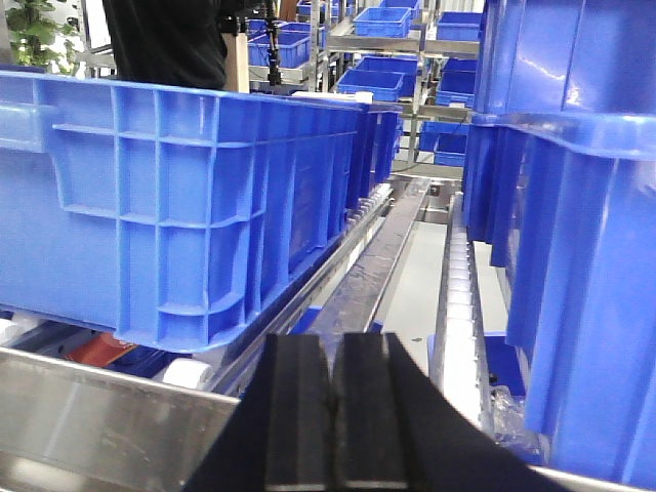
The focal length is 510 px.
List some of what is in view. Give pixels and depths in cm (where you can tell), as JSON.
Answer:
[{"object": "blue bin", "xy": [186, 196], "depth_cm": 30.0}, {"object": "person", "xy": [165, 42]}]

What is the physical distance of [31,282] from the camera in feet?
1.140

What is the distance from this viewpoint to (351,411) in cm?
8.5

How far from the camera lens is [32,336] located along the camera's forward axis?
0.368 meters

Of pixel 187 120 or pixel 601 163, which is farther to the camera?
pixel 187 120

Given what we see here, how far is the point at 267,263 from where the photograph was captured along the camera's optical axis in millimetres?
395

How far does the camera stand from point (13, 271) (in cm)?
34.9

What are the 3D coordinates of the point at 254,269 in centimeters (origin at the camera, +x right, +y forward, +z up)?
(-5.3, 36.6, -2.9)

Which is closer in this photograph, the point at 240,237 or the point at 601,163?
the point at 601,163

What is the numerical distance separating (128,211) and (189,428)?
0.134 m

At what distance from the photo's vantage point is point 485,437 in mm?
76

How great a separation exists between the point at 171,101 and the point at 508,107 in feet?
1.620

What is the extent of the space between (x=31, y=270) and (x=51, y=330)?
6.2cm

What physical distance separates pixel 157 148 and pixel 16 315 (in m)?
0.190

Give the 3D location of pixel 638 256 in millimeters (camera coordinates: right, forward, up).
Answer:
(124, 204, -11)

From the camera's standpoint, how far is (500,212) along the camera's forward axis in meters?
0.534

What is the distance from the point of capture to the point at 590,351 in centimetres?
21.9

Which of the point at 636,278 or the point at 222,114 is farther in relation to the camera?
the point at 222,114
